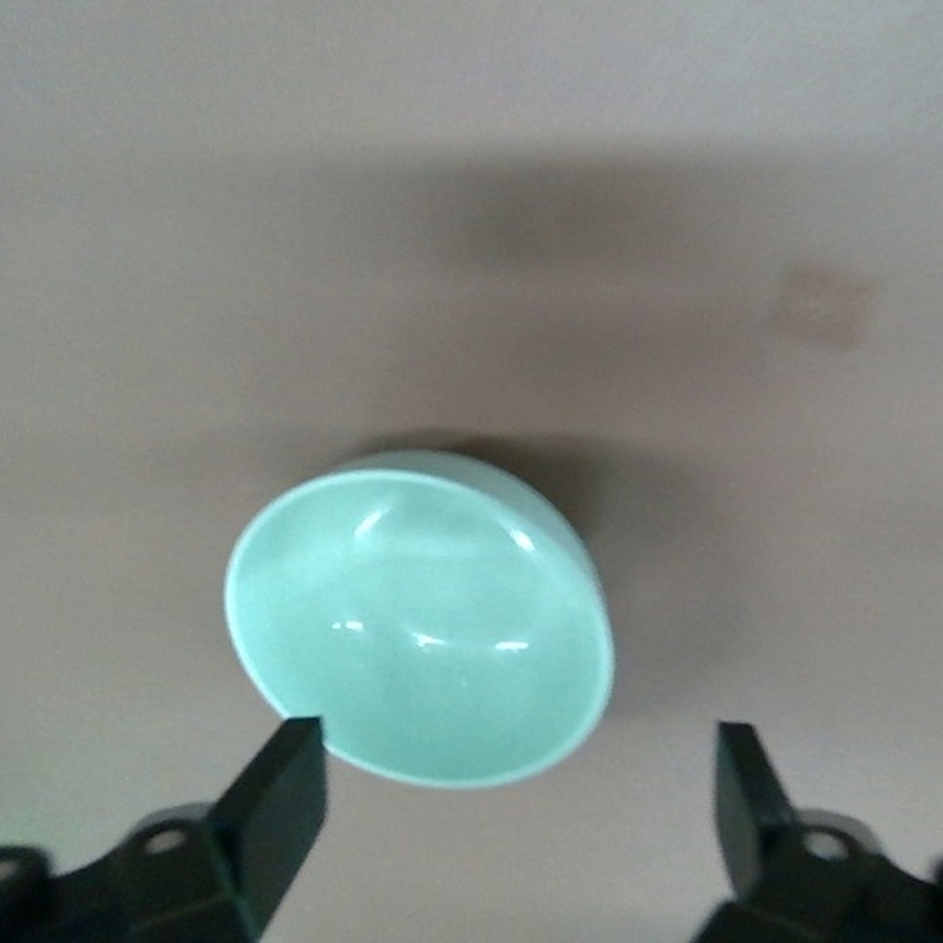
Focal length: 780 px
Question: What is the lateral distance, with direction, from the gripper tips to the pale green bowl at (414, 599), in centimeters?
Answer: left 4.8 centimeters

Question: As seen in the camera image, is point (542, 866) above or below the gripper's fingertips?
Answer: below

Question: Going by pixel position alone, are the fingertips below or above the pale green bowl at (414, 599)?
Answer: below

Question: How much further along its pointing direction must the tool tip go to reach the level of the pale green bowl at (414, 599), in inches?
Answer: 4.9 inches

